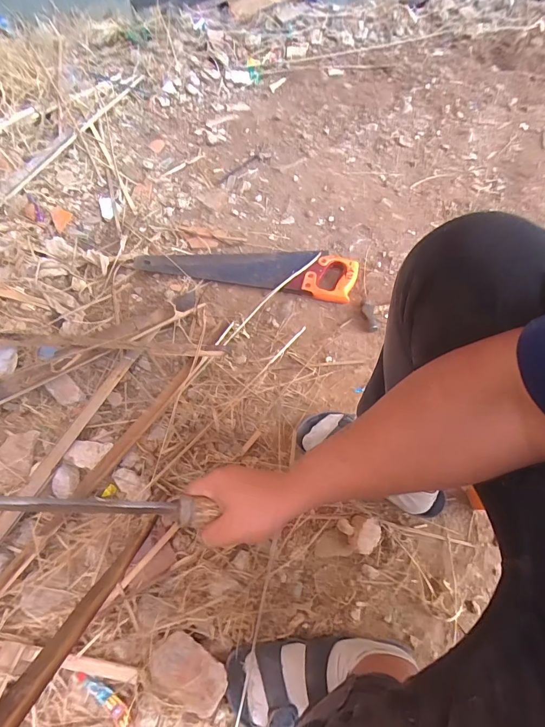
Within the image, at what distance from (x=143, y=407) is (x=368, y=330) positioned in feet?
1.638

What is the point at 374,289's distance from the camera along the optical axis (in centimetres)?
87.2

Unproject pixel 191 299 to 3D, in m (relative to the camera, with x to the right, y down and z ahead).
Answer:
(-0.179, -0.142, 0.832)

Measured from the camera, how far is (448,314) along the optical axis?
0.348 metres

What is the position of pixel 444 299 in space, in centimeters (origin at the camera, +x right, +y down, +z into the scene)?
(15.8, -5.8, 34.5)

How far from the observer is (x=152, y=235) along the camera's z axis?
973 millimetres

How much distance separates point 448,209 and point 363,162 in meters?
0.307

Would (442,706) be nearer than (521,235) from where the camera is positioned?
Yes

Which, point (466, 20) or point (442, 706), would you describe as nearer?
point (442, 706)

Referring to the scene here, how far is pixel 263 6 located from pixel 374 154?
110.9cm

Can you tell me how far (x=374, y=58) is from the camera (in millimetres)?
1560

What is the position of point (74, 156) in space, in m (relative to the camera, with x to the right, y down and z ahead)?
(-0.623, -0.652, 1.182)

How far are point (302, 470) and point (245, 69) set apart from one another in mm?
1676

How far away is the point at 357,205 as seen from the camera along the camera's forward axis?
102.5cm

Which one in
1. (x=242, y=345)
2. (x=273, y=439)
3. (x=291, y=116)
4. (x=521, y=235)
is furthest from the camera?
(x=291, y=116)

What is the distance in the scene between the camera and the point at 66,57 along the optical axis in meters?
1.474

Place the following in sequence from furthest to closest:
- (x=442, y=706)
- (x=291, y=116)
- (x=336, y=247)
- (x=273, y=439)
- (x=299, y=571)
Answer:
(x=291, y=116)
(x=336, y=247)
(x=273, y=439)
(x=299, y=571)
(x=442, y=706)

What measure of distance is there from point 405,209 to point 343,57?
0.957 meters

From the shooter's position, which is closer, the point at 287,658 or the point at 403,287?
the point at 403,287

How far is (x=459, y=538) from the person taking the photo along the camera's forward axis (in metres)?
0.636

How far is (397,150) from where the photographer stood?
1.161 meters

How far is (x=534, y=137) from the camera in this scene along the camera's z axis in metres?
1.206

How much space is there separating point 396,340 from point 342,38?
5.740ft
